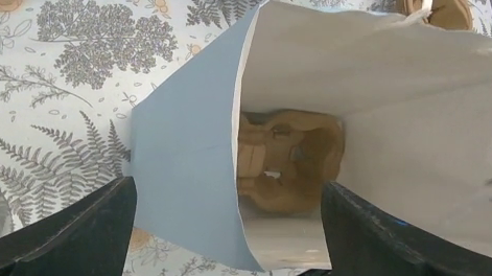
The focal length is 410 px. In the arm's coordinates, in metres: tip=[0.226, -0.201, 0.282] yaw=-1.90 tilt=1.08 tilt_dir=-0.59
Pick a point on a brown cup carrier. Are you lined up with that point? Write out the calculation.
Brown cup carrier: at (290, 154)
Going straight down, the gripper lands at: (219, 189)
Error right in the picture ≈ 0.192 m
Error up in the picture ≈ 0.047 m
Picture right, in the arm's axes = (cos(yaw), sin(yaw)) = (cos(-1.90), sin(-1.90)) = (-0.323, -0.946)
Picture up, in the arm's axes = (-sin(yaw), cos(yaw)) = (0.946, -0.323)
Move = error right · picture right + error up · picture up = 0.192 · (-0.323, -0.946) + 0.047 · (0.946, -0.323) = (-0.018, -0.197) m
Target = tip + move = (0.226, -0.201) + (-0.018, -0.197) = (0.208, -0.398) m
Distance to move = √((-0.018)² + (-0.197)²) = 0.198 m
Lined up (within 0.02 m)? 0.198 ≥ 0.02, so no
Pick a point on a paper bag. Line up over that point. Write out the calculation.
Paper bag: at (443, 117)
Going straight down, the gripper lands at: (219, 189)
Error right in the picture ≈ 0.217 m
Error up in the picture ≈ 0.059 m
Picture right, in the arm's axes = (cos(yaw), sin(yaw)) = (cos(-1.90), sin(-1.90)) = (-0.323, -0.946)
Picture up, in the arm's axes = (-sin(yaw), cos(yaw)) = (0.946, -0.323)
Move = error right · picture right + error up · picture up = 0.217 · (-0.323, -0.946) + 0.059 · (0.946, -0.323) = (-0.014, -0.224) m
Target = tip + move = (0.226, -0.201) + (-0.014, -0.224) = (0.212, -0.425) m
Distance to move = √((-0.014)² + (-0.224)²) = 0.224 m
Lined up to begin with (within 0.02 m)? 0.224 ≥ 0.02, so no
